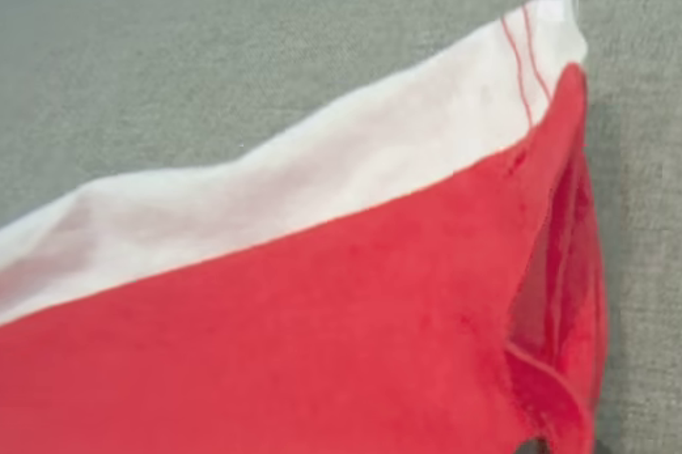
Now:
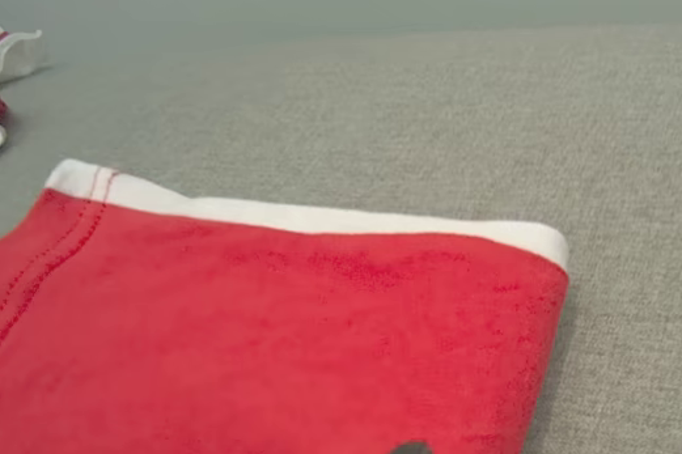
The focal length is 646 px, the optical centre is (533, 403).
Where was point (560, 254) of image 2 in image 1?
moved
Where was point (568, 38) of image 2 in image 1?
out of view
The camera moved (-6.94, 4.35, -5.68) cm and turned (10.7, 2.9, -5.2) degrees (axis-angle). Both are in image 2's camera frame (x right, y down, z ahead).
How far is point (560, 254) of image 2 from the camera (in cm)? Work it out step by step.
In image 1: it moved, so can't triangulate
Depth by eye ≈ 17.9 cm
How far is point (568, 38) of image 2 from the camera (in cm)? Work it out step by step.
In image 1: out of view, so can't triangulate
Depth by eye ≈ 30.9 cm
